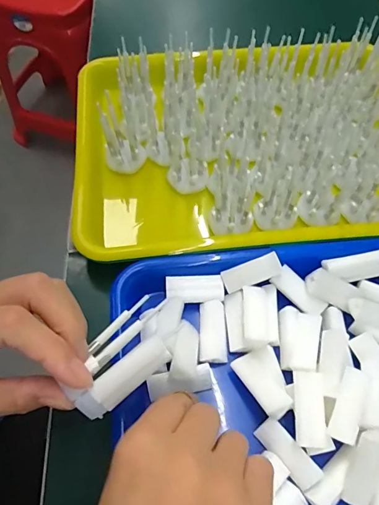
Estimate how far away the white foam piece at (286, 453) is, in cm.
26.1
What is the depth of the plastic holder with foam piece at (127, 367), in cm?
22.5
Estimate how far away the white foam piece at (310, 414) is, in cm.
26.3
